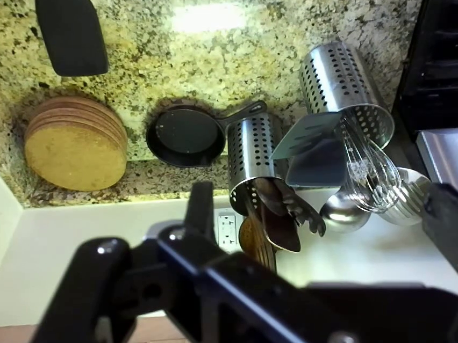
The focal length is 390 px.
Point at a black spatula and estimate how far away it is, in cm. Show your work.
Pixel: (66, 13)
Edges: (41, 30), (97, 15)
Size in pixels = sqrt((97 - 41)**2 + (30 - 15)**2) = 58 px
True size ~ 9.8 cm
Distance = focal length * true size / size in pixels = 390 * 9.8 / 58 = 65.9 cm
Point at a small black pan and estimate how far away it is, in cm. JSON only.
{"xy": [186, 132], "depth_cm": 80.4}
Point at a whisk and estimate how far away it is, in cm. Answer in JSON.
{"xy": [372, 175], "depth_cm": 62.8}
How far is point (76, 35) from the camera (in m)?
0.644
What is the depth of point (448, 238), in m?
0.143
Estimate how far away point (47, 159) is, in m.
0.732
